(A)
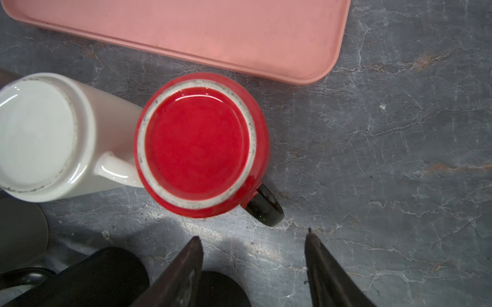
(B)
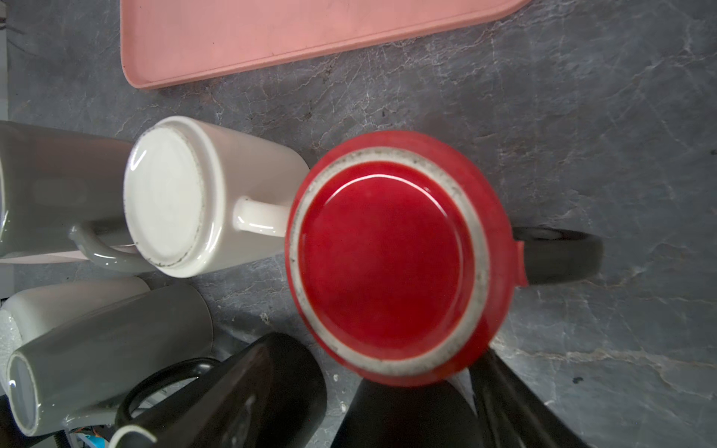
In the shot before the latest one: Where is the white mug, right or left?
Left.
